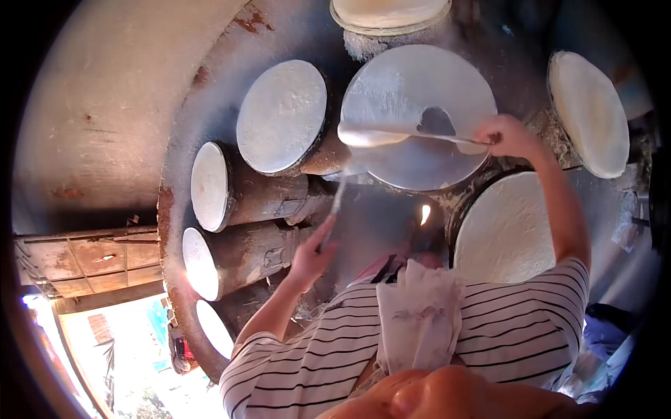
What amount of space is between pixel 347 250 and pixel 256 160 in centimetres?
99.2

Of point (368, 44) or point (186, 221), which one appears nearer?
point (368, 44)

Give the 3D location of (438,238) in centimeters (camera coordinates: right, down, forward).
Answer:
(60.4, 21.7, 119.4)

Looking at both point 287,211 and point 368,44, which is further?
point 287,211

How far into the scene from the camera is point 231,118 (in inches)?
37.19

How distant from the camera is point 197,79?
0.66 metres

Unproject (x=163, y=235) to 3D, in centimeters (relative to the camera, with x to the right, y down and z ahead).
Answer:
(-96.7, 17.8, 87.8)

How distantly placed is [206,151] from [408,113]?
78.2 centimetres

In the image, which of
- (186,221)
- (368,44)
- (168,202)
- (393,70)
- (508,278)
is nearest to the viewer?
(508,278)

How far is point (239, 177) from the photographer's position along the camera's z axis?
2.457ft

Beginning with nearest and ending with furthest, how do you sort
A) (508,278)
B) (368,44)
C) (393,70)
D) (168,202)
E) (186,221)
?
(508,278), (393,70), (368,44), (168,202), (186,221)

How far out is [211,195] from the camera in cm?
74.5

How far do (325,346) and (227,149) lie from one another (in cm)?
78.6

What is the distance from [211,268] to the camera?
79.4 cm

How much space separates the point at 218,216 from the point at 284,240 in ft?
1.76

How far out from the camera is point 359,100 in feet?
1.60

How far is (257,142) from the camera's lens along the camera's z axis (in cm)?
63.2

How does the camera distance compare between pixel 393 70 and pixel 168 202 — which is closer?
pixel 393 70

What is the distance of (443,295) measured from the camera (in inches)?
8.80

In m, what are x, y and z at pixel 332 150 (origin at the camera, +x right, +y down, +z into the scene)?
(-0.021, -0.167, 0.670)

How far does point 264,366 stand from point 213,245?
2.575ft

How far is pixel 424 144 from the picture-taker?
42.0 cm

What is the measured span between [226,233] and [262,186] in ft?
0.94
